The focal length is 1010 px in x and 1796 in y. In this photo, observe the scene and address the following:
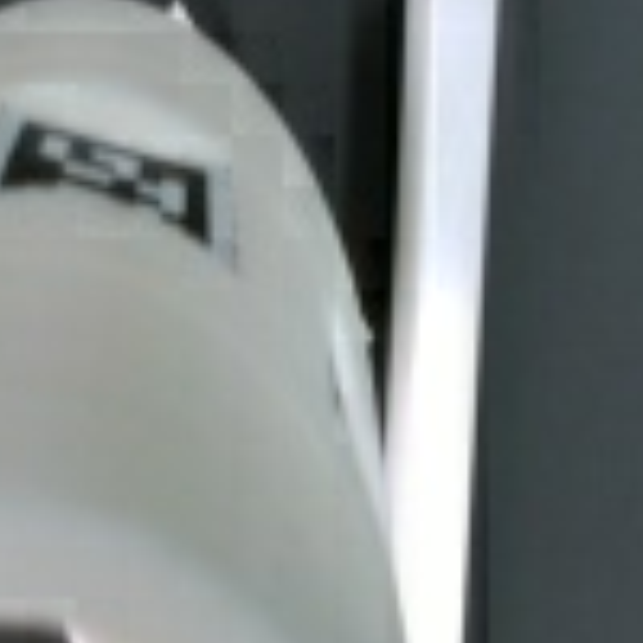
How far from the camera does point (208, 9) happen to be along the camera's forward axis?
12.62 inches

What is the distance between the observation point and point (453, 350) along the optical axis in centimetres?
30.7

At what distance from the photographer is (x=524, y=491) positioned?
1.142 ft

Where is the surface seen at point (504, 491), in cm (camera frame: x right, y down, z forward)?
(6.3, 3.3, 34.7)

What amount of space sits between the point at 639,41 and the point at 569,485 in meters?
0.088

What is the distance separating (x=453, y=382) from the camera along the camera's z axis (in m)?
0.308

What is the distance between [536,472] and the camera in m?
0.348

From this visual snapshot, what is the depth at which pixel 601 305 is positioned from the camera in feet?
1.143

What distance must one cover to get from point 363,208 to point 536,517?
0.087m

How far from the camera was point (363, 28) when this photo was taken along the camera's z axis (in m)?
0.329

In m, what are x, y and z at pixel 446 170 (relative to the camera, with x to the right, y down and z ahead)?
(0.038, -0.025, 0.303)

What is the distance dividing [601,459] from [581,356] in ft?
0.072

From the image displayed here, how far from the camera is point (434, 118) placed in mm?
303

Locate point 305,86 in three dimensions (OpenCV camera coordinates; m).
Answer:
(-0.005, -0.042, 0.327)

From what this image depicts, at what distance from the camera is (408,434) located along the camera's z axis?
309 millimetres
